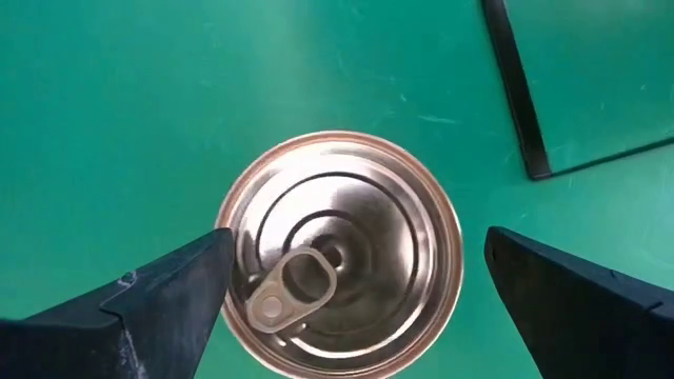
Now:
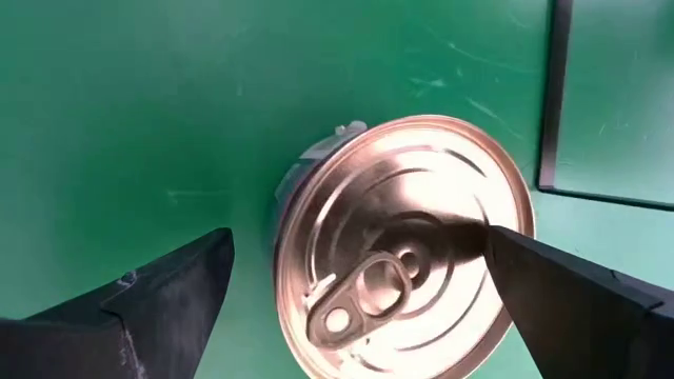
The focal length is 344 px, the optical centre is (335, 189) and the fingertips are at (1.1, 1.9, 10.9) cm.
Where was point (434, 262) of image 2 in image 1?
[363, 254]
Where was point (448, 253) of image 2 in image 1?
[367, 246]
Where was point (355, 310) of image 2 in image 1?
[285, 297]
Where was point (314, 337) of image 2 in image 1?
[253, 322]
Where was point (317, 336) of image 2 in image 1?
[256, 321]
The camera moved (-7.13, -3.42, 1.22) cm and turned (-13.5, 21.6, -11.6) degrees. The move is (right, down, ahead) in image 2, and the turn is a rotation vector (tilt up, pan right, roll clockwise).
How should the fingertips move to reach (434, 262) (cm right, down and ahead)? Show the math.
Match in image 1: (363, 254)
Lens distortion: small
Without the rotation = (363, 254) rotated by (13.5, -21.6, 11.6) degrees = (225, 164)
Disparity in x = 225 − 434 = -209 px
Pixels from centre = 225 − 335 = -110 px
Depth = (focal length × move right − pixels from centre × move ahead) / disparity = (344 × (-7.13) − (-110) × 1.22) / (-209) = (-2452.72 − (-134.2)) / (-209) = -2318.52 / (-209) = 11.1 cm
Right of the camera = (x − centre x) × depth / focal length = (434 − 335) × 11.1 / 344 = 3.2 cm
Down from the camera = (y − centre y) × depth / focal length = (262 − 189) × 11.1 / 344 = 2.4 cm
From the fingertips = (right, down, depth) − fingertips = (3.2, 2.4, 11.1) − (1.1, 1.9, 10.9) = (2.1, 0.5, 0.2) cm
Between the fingers? maybe
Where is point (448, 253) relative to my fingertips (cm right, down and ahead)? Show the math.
Match in image 1: (367, 246)
Lens distortion: small
Without the rotation = (367, 246) rotated by (13.5, -21.6, 11.6) degrees = (231, 156)
Disparity in x = 231 − 448 = -217 px
Pixels from centre = 231 − 335 = -104 px
Depth = (focal length × move right − pixels from centre × move ahead) / disparity = (344 × (-7.13) − (-104) × 1.22) / (-217) = (-2452.72 − (-126.88)) / (-217) = -2325.84 / (-217) = 10.7 cm
Right of the camera = (x − centre x) × depth / focal length = (448 − 335) × 10.7 / 344 = 3.5 cm
Down from the camera = (y − centre y) × depth / focal length = (253 − 189) × 10.7 / 344 = 2.0 cm
From the fingertips = (right, down, depth) − fingertips = (3.5, 2.0, 10.7) − (1.1, 1.9, 10.9) = (2.4, 0.1, -0.2) cm
Between the fingers? maybe
